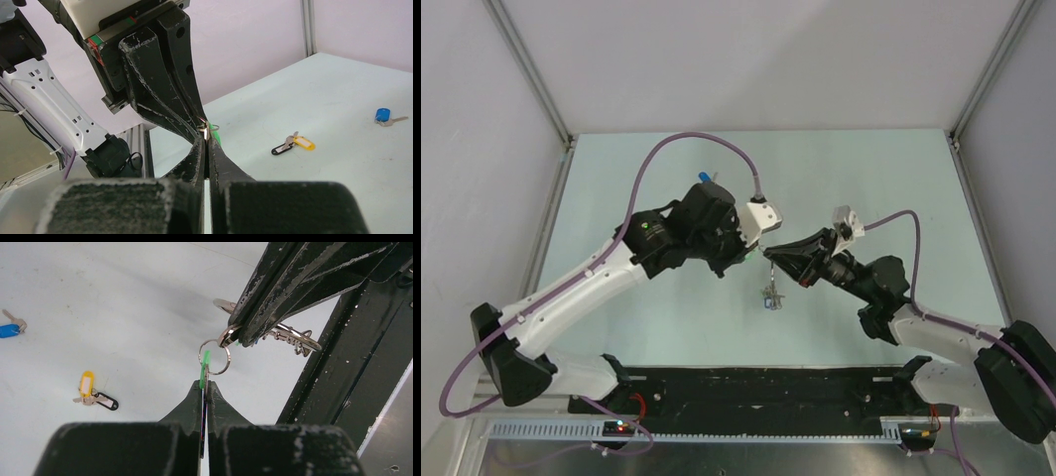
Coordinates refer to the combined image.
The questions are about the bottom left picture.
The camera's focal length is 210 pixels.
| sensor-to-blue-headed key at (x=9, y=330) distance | 38 centimeters |
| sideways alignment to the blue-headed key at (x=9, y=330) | left: 36 centimeters |
